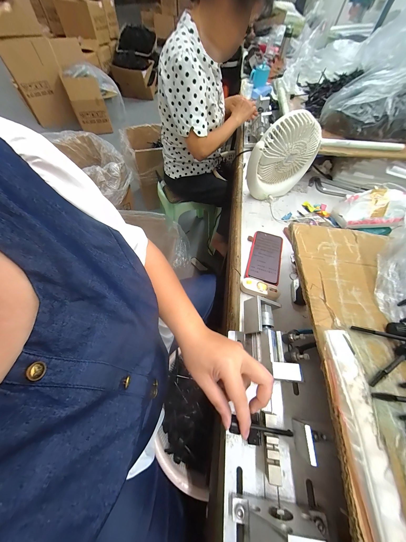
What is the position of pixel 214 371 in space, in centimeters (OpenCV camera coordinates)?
(1.5, 12.7, 23.2)

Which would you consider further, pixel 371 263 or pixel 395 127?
pixel 395 127

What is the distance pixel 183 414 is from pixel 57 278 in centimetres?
43.3

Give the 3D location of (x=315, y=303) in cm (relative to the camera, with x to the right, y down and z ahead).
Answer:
(16.6, 4.8, 27.0)

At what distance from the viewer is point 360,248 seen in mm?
340

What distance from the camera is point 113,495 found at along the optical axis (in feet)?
0.557

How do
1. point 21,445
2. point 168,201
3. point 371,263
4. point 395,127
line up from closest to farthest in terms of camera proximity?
point 21,445 < point 371,263 < point 395,127 < point 168,201

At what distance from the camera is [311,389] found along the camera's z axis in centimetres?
28.8

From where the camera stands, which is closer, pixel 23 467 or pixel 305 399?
pixel 23 467

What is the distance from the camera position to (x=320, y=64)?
2.501 feet

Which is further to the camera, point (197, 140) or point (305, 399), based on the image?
point (197, 140)

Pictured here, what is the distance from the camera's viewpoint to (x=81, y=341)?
0.620ft

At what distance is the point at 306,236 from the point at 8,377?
1.396 feet

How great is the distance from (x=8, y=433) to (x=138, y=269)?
0.632 ft

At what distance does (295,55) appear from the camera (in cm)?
168.6

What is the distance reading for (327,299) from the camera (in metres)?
0.276

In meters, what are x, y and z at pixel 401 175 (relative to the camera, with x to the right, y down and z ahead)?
(0.622, -0.301, 0.576)

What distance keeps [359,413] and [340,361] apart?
49mm

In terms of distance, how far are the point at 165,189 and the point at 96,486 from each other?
1.041 metres

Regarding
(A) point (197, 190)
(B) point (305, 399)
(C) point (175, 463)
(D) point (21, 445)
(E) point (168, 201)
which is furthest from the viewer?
(E) point (168, 201)

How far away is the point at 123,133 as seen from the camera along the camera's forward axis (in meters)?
1.272

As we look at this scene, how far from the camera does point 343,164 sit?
660 millimetres

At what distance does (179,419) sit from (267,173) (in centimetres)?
68.5
